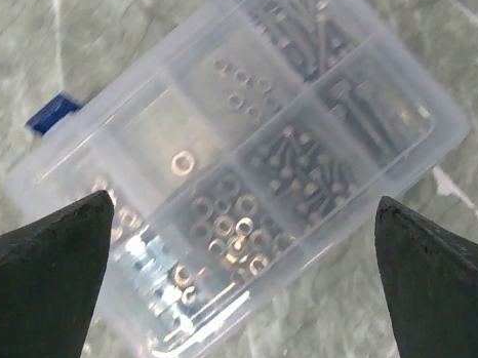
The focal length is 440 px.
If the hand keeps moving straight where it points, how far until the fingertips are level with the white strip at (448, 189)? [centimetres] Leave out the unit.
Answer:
6.2
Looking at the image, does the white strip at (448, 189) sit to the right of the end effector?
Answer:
yes
